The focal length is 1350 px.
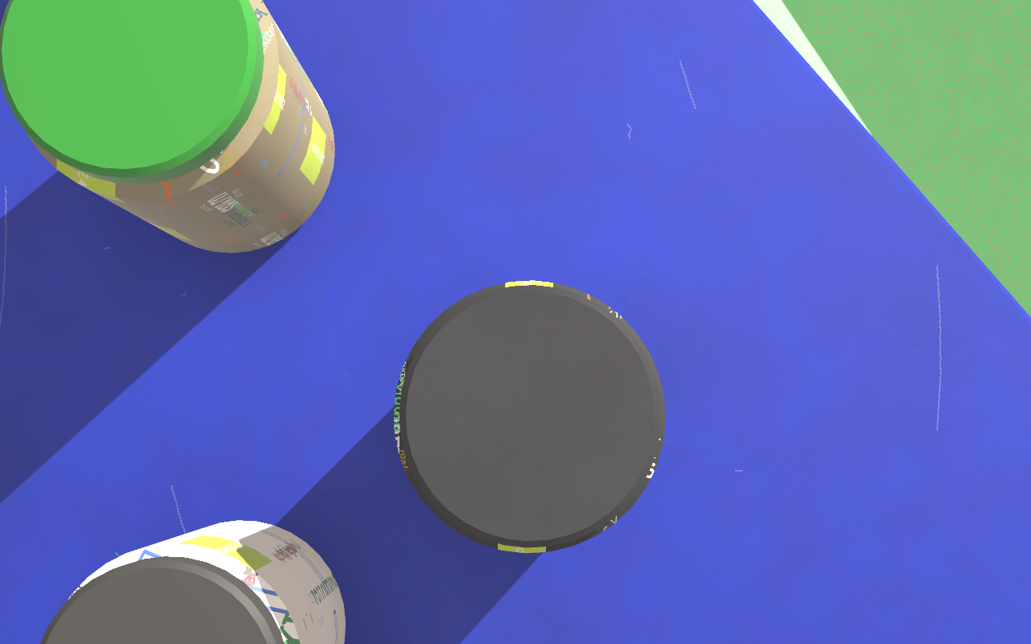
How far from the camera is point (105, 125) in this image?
378 mm

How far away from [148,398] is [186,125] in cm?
17.4

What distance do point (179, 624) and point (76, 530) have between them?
0.15 m

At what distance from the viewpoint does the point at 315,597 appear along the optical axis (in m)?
0.46

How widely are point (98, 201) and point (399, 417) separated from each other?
0.669ft

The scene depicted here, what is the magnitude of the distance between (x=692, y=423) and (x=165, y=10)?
25.3cm

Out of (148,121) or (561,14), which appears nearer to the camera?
(148,121)

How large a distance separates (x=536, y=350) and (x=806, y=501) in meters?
0.19

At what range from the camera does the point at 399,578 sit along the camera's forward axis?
0.52 metres

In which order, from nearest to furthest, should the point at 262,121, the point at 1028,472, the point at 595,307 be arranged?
the point at 595,307 → the point at 262,121 → the point at 1028,472

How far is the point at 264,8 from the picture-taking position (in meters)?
0.40

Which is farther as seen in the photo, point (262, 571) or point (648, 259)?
point (648, 259)

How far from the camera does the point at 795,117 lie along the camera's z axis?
530 mm

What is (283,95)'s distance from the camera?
409 mm

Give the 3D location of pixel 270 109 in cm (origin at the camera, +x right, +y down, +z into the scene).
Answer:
(-7.3, -6.3, 39.8)

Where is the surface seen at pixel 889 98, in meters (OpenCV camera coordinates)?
(0.402, -0.240, 1.447)

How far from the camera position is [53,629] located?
0.39m

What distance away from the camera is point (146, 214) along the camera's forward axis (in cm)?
43.1

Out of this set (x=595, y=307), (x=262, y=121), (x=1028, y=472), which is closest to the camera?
(x=595, y=307)

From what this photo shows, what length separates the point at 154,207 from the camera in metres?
0.41

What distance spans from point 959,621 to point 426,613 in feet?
0.67

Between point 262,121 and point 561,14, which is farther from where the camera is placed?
point 561,14

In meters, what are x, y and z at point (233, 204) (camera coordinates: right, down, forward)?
(-0.091, -0.038, 0.435)
